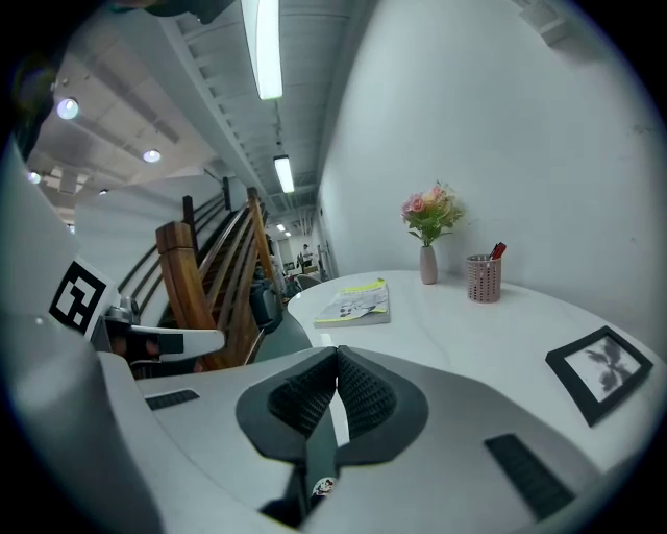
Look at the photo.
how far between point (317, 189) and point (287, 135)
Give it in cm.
179

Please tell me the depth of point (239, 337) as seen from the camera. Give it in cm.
139

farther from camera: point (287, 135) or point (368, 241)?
point (287, 135)

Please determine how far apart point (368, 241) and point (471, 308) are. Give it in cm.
110

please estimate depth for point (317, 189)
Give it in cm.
356

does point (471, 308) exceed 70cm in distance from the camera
Nope.

